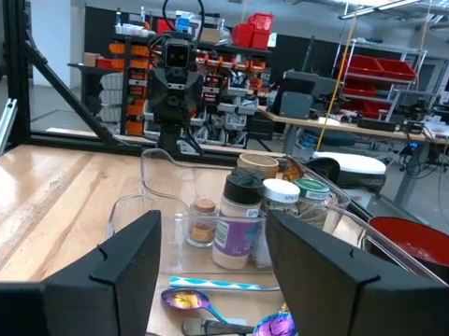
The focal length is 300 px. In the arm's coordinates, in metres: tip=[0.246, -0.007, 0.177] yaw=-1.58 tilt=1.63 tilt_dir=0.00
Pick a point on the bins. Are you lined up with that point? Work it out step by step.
Bins: pixel (216, 247)
Going straight down, the gripper lands: below the picture
Error right in the picture ≈ 0.050 m
Error up in the picture ≈ 0.234 m
Picture right, in the arm's axes = (cos(yaw), sin(yaw)) = (cos(-1.58), sin(-1.58)) = (-0.009, -1.000)
Picture up, in the arm's axes = (-sin(yaw), cos(yaw)) = (1.000, -0.009)
Move = error right × picture right + error up × picture up = 0.050 × (-0.009, -1.000) + 0.234 × (1.000, -0.009) = (0.234, -0.052) m
Target = tip + move = (0.246, -0.007) + (0.234, -0.052) = (0.480, -0.059) m
Distance to move = √(0.234² + (-0.052)²) = 0.240 m
Lined up (within 0.02 m)? 0.240 ≥ 0.02, so no
